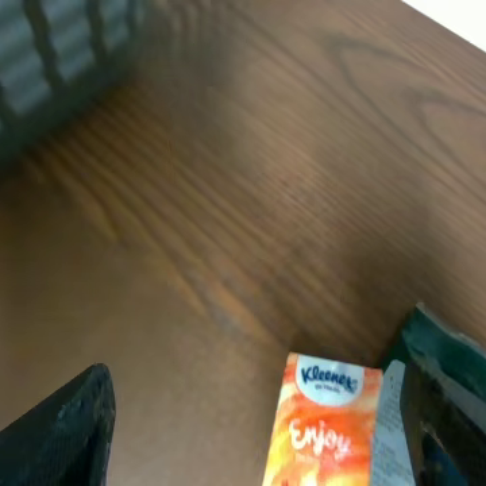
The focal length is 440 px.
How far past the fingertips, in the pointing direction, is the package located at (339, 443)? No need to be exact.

3 inches

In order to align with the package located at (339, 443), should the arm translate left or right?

right

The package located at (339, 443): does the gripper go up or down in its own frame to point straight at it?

down

